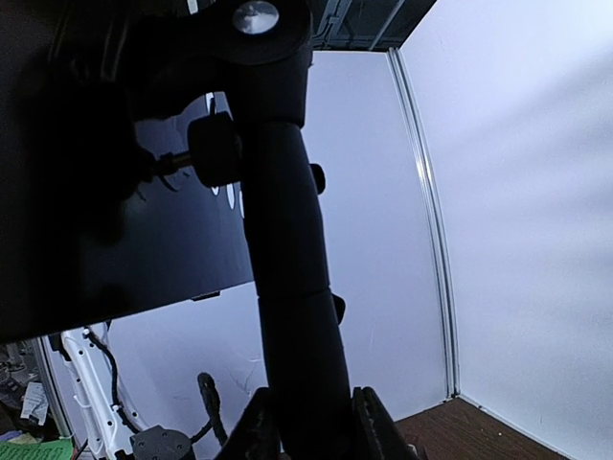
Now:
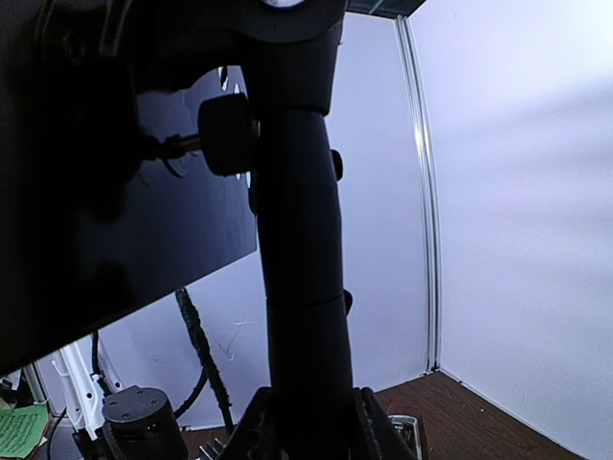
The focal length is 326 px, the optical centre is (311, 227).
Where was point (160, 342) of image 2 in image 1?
[178, 379]
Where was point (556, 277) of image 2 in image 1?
[563, 293]
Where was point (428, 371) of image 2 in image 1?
[448, 398]
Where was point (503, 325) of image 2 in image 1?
[515, 346]
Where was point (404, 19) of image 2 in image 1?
[396, 51]
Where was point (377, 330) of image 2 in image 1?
[392, 359]
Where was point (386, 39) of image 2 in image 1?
[380, 71]
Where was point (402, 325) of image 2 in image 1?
[418, 353]
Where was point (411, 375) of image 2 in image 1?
[430, 403]
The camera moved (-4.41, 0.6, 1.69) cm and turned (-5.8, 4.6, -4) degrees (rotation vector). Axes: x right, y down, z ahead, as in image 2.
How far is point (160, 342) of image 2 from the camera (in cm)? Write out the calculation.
In image 1: (178, 379)
Lens distortion: too large to triangulate
Depth ≈ 62.5 cm
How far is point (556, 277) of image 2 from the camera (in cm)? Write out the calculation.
In image 1: (563, 293)
Lens distortion: too large to triangulate
Depth ≈ 43.1 cm
